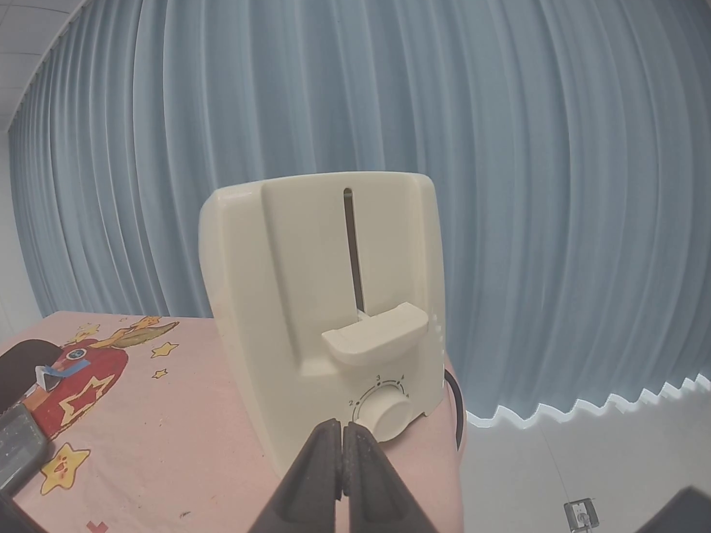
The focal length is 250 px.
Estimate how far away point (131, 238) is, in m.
0.981
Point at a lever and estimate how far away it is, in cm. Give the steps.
Pixel: (374, 335)
Edge pixels: (369, 316), (390, 361)
Apparent size = sqrt((390 - 369)**2 + (361 - 316)**2) = 50 px
Physical size ~ 2.2 cm
Distance = focal length * physical size / apparent size = 250 * 2.2 / 50 = 11.0 cm
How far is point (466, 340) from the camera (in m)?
0.874
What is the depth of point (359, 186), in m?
0.104
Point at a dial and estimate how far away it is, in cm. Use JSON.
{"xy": [385, 412], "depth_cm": 12.0}
